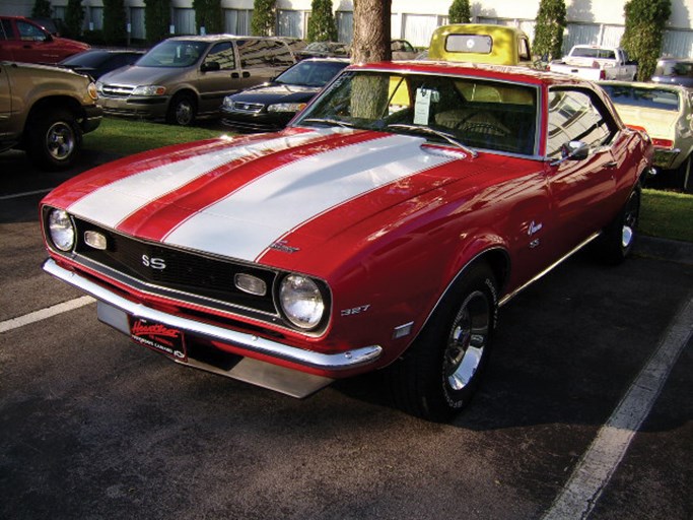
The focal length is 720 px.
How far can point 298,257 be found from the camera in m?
2.76

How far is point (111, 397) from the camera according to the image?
11.6 ft

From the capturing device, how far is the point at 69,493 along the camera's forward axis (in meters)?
2.81

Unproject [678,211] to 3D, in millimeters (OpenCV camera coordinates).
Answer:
(3535, -513, 7625)

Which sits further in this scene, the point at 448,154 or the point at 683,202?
the point at 683,202

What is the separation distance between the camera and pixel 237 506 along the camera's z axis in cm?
279

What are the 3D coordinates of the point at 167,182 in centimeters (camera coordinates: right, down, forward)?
(-87, -38, 348)

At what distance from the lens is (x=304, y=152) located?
13.0 feet

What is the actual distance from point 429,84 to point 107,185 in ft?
7.01

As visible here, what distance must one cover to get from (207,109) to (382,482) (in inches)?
457

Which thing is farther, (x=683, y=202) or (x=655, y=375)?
(x=683, y=202)

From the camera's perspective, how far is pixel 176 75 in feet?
42.3

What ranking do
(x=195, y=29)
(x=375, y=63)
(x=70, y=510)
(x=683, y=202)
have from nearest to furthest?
1. (x=70, y=510)
2. (x=375, y=63)
3. (x=683, y=202)
4. (x=195, y=29)

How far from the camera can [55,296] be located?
15.8 feet

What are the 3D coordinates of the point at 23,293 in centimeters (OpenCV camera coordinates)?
(-216, 22, 480)

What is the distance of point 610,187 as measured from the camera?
518cm

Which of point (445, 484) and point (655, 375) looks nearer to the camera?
point (445, 484)

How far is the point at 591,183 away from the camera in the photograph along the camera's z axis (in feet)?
15.6

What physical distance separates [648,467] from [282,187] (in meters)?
2.09

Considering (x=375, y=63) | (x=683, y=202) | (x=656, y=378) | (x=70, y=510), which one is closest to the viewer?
(x=70, y=510)

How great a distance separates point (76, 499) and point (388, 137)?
2626mm

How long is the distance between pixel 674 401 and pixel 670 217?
410 cm

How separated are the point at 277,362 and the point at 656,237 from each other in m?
4.99
